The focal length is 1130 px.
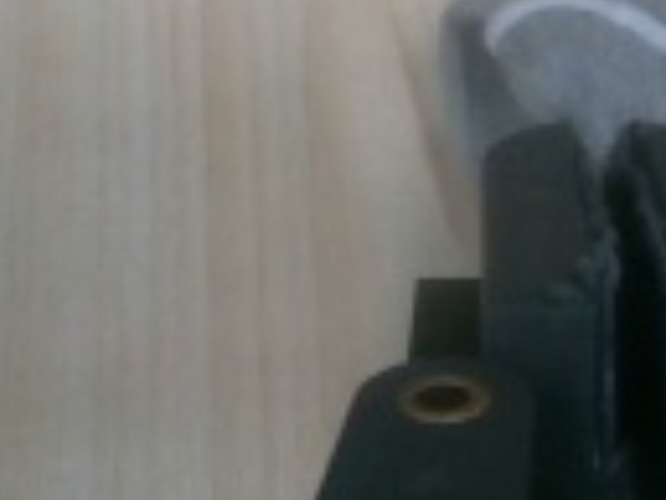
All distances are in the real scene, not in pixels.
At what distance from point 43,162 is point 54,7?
0.02 meters

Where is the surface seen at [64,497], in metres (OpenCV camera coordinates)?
(-0.026, 0.024, 0.118)

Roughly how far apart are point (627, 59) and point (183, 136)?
0.05 metres

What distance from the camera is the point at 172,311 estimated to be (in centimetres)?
12.4

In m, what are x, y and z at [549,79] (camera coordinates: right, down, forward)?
(0.022, -0.017, 0.110)

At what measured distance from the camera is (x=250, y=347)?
0.12 m

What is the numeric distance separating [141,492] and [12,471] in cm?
1.4

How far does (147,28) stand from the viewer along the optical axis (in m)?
0.14

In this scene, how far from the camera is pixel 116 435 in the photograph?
0.393 ft

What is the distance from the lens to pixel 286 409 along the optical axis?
0.384ft

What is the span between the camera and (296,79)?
0.13m

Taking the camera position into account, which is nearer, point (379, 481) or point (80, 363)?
point (379, 481)

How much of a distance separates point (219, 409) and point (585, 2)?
2.29 inches

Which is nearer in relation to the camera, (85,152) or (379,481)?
(379,481)

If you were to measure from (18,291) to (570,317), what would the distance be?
0.07 m

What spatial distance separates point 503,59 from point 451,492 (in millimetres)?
65

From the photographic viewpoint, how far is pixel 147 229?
0.422ft

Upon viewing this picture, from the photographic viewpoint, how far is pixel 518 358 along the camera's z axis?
7.7cm

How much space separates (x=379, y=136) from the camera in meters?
0.13

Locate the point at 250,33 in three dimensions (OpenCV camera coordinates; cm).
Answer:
(-1.0, -2.6, 13.7)
